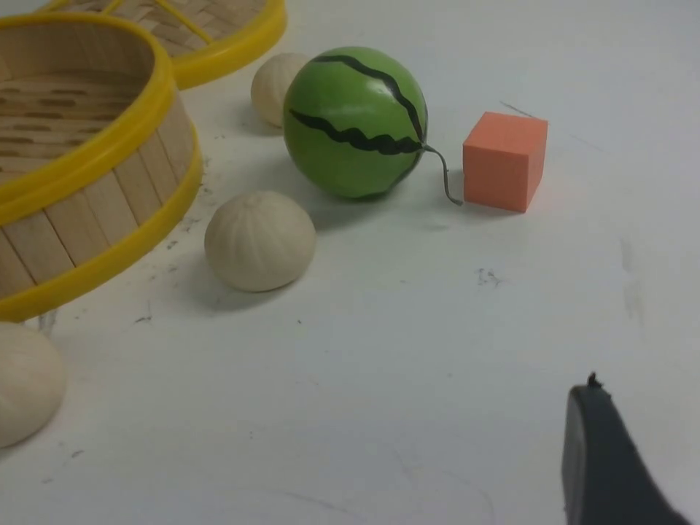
Distance to point (219, 129) exceeds distance to point (210, 243) by how much?
Depth difference is 13.2cm.
Which object has the greater depth, point (149, 103) or point (257, 167)?
It's point (257, 167).
Determine whether point (422, 113) is positioned at a distance of less than 20cm from the camera.
no
Looking at this photo, what's the depth of point (446, 266)?
About 31.4cm from the camera.
Is distance camera to point (314, 304) smaller than 10cm?
no
How far is point (257, 167) from point (219, 129)?
Best guess: 5.7cm.
